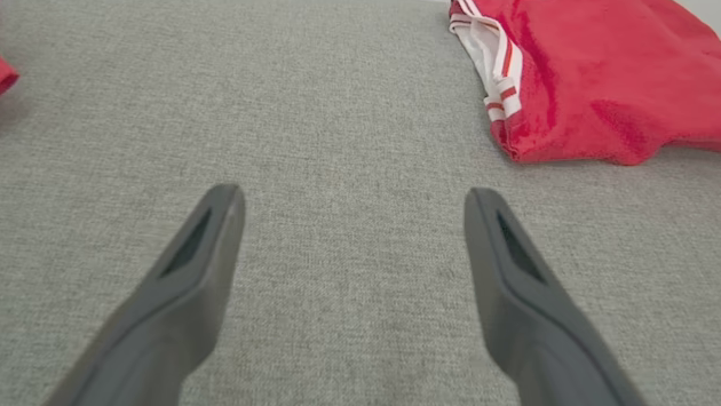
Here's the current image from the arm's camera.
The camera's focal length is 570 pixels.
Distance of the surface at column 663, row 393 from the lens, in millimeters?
Roughly 191 millimeters from the viewpoint.
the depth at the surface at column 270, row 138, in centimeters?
It's about 24.3 centimeters away.
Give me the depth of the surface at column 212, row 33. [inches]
About 12.1 inches.
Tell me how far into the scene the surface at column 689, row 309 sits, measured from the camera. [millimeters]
About 220 millimeters.
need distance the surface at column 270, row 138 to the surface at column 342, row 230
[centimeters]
Estimated: 5.8 centimeters.
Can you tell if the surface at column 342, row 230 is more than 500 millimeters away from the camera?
No.
